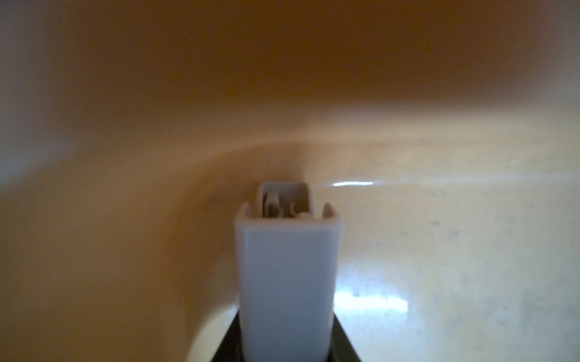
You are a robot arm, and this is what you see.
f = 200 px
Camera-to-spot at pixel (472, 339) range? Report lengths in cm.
9.7 centimeters
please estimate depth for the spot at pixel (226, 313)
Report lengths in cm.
9.3 centimeters
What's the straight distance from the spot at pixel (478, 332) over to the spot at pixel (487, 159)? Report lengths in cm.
7.8 centimeters
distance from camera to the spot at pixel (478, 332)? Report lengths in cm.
9.5 centimeters
